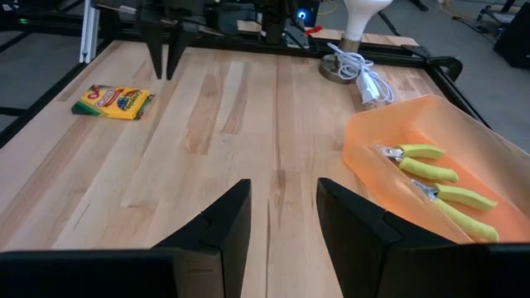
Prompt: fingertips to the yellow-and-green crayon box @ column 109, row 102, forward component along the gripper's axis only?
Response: About 33.1 cm.

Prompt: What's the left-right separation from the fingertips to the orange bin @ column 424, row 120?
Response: 25.0 cm to the right.

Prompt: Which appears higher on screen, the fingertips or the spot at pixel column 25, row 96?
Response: The spot at pixel column 25, row 96.

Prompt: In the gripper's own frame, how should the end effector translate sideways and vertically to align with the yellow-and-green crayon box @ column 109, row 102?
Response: 25.8 cm to the left, then 3.0 cm down.

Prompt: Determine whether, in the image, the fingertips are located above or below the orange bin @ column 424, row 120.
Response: Below.

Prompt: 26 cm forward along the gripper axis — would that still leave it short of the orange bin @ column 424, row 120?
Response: Yes.

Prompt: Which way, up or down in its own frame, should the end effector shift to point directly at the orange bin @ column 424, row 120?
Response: Down.

